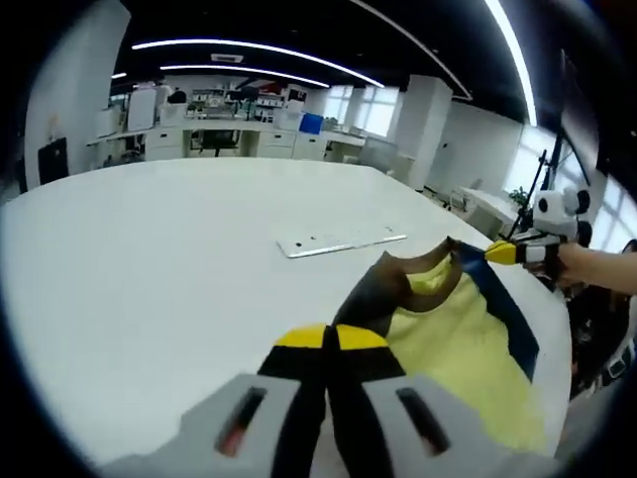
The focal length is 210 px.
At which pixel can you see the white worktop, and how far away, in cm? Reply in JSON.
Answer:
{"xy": [146, 261], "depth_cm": 23.0}

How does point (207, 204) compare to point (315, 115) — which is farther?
point (315, 115)

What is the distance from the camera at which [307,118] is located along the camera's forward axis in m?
2.241

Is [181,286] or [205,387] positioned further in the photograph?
[181,286]

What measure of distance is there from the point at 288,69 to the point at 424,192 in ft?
17.278

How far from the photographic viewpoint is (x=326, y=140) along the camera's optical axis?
2.294 m

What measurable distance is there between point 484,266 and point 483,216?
243.6 cm

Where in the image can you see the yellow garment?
(449,347)

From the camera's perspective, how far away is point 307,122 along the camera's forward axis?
2269mm

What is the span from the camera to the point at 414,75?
3291mm

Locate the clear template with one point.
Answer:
(338, 242)

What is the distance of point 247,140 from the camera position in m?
2.286

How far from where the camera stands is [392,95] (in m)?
4.519

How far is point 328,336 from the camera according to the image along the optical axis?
0.108m

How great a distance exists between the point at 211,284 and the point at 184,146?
6.989 ft

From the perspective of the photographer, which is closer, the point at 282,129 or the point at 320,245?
the point at 320,245

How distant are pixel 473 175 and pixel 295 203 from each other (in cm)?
501.5

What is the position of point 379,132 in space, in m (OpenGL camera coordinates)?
(1.597, 2.831, -5.023)

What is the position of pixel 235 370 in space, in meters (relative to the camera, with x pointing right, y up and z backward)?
(-0.077, -0.121, -0.158)

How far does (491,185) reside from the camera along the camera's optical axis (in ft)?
11.229
